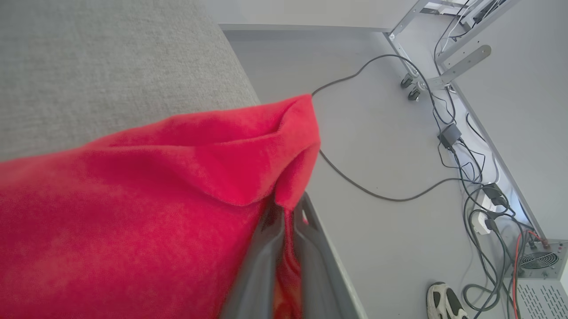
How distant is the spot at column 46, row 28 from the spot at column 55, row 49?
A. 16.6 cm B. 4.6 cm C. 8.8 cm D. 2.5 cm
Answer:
D. 2.5 cm
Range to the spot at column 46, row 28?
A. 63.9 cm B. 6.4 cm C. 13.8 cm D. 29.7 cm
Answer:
C. 13.8 cm
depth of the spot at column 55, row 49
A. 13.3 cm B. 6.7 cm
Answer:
A. 13.3 cm
